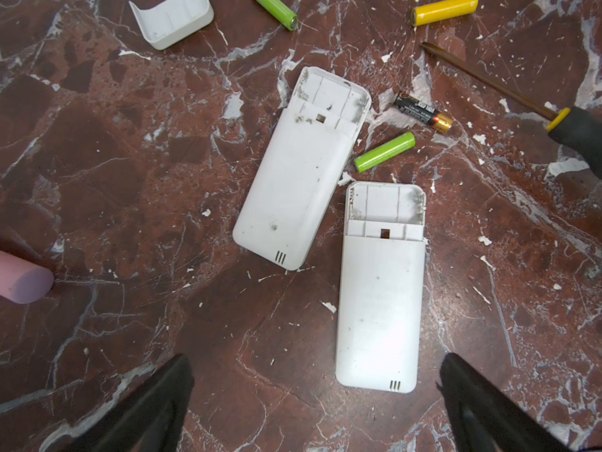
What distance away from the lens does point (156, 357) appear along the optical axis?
200 mm

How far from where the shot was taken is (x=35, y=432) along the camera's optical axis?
0.693 ft

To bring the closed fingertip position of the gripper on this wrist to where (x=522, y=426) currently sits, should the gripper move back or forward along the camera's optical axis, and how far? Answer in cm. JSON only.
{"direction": "back", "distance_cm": 3.7}

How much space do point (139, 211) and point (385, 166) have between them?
0.191 metres

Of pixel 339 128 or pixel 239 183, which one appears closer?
pixel 339 128

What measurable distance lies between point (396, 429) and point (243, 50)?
0.936 feet

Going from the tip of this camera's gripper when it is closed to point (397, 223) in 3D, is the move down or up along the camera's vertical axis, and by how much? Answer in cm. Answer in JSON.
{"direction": "up", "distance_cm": 5.2}

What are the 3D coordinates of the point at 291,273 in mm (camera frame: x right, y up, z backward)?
(-6, -33, -189)

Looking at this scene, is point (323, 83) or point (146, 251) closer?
point (323, 83)

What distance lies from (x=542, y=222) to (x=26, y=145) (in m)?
0.399

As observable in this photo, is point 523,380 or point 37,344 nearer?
point 523,380

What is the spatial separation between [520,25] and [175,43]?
258 mm

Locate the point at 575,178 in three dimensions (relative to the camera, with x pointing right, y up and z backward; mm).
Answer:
(191, 31, -164)

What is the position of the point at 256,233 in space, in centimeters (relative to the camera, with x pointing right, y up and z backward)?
(-3.0, -0.5, -17.6)

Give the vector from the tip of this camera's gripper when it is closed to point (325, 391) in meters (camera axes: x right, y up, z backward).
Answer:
(0.013, -0.062, -0.089)

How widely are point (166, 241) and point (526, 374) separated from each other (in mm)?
275

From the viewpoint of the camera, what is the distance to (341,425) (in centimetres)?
18.1

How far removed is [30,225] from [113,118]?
0.345ft

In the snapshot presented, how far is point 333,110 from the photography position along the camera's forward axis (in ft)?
0.579

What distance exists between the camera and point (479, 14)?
0.176 meters

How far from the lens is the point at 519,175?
0.169 m

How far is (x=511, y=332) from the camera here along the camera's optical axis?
0.167m

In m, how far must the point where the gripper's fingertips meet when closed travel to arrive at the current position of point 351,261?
0.084

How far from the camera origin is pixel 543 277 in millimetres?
166

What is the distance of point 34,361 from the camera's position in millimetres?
213
